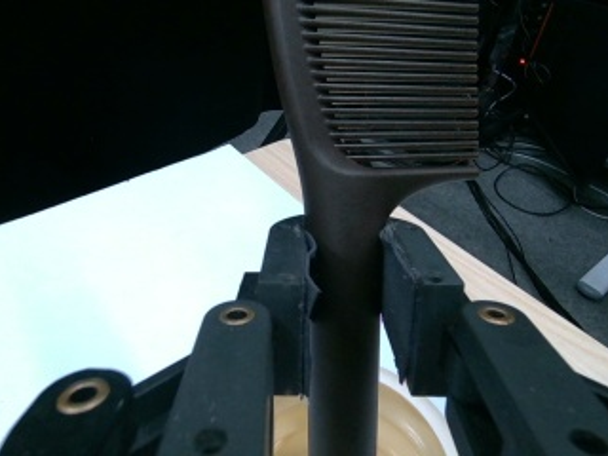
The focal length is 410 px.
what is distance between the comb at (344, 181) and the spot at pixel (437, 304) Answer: The vector from the comb at (344, 181) to the spot at pixel (437, 304) has a length of 3.4 cm.
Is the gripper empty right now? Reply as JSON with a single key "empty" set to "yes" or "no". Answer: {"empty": "no"}
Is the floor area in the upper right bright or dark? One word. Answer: Dark
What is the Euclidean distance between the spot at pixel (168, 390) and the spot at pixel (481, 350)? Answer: The distance of the spot at pixel (168, 390) from the spot at pixel (481, 350) is about 5.1 cm.
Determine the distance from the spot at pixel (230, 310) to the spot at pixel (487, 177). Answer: Taking depth into account, the spot at pixel (230, 310) and the spot at pixel (487, 177) are 169.1 cm apart.
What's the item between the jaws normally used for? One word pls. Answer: Combing
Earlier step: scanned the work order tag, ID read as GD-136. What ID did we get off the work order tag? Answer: The work order tag ID was GD-136.
